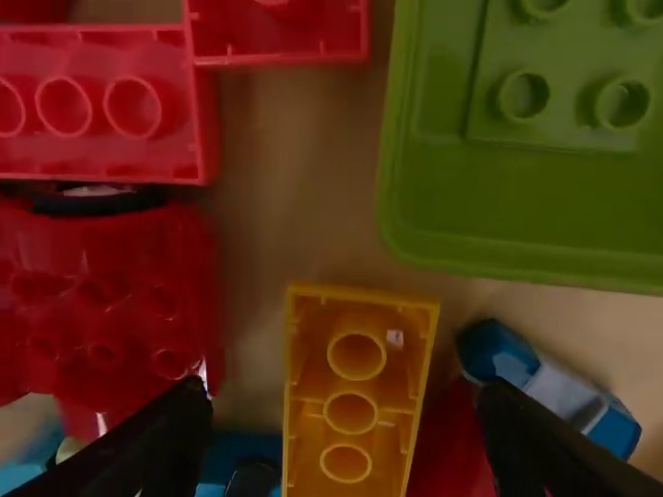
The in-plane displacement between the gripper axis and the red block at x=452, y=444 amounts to 2.7 cm right and 1.5 cm down.
